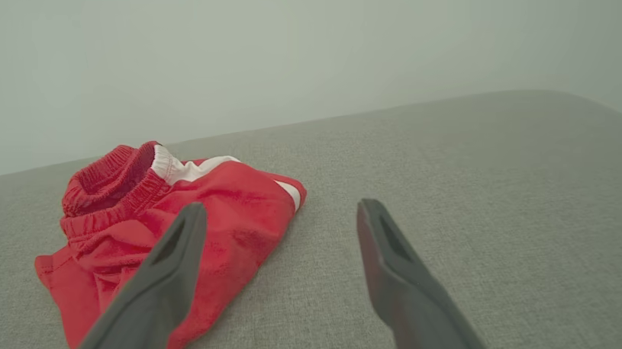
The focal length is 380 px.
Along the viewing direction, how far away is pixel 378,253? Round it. 3 inches
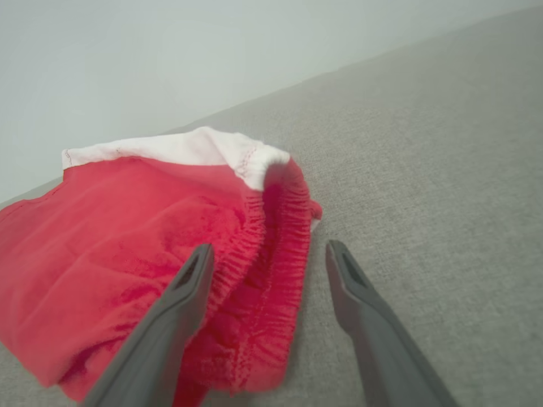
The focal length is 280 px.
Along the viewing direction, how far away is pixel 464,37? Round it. 11 inches
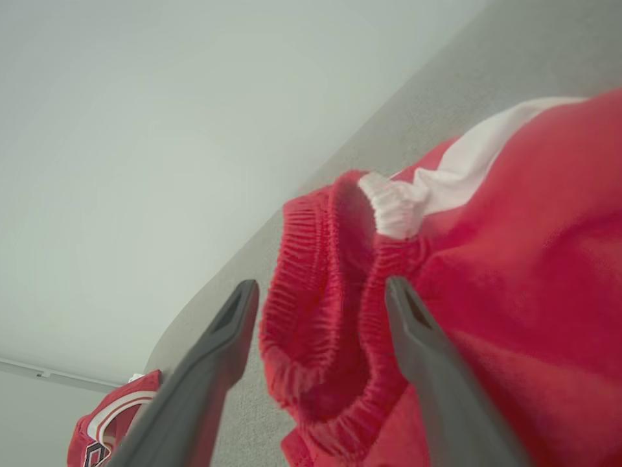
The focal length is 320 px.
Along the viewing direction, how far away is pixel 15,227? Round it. 25 inches
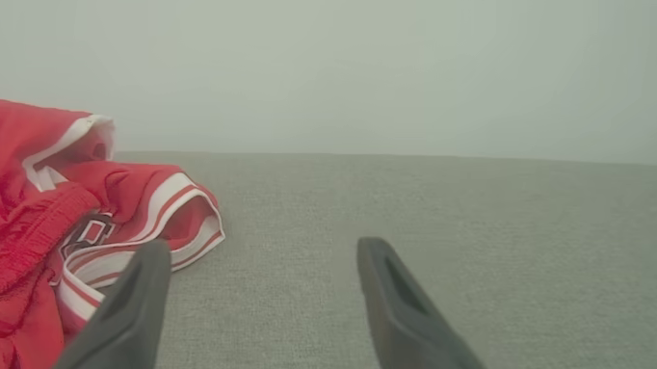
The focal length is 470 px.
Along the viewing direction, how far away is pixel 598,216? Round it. 17 inches
